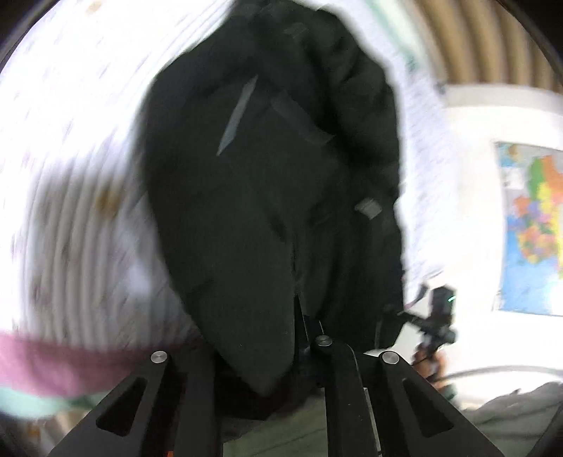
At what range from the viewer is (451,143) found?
75.6cm

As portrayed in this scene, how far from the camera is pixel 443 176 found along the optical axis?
725 mm

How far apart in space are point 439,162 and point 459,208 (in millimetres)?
285

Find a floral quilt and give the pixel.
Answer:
(70, 175)

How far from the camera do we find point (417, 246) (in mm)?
676

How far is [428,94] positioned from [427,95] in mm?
13

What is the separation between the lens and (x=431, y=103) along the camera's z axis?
2.231 feet

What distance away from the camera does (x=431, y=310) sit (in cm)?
29.2

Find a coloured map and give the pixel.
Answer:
(535,225)

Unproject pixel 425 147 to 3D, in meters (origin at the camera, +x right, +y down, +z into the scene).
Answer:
(0.595, -0.370, 0.671)

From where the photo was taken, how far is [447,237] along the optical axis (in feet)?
2.501

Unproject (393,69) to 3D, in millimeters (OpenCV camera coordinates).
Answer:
(461, -670, 575)

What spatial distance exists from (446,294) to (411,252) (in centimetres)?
41.5

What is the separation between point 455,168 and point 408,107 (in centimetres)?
42.5

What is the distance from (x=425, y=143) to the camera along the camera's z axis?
0.671 m

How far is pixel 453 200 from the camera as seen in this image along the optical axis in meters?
0.771
